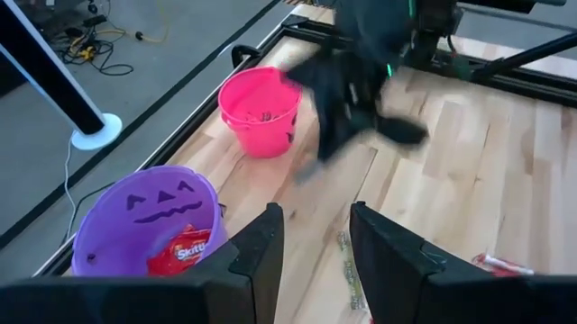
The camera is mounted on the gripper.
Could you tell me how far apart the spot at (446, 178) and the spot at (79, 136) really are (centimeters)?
202.8 centimeters
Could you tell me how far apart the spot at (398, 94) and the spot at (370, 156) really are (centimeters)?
19.1 centimeters
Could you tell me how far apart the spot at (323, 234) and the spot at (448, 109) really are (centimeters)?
39.6 centimeters
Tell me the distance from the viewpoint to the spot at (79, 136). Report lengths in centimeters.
177.9 centimeters
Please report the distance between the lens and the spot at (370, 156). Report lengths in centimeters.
55.9 centimeters
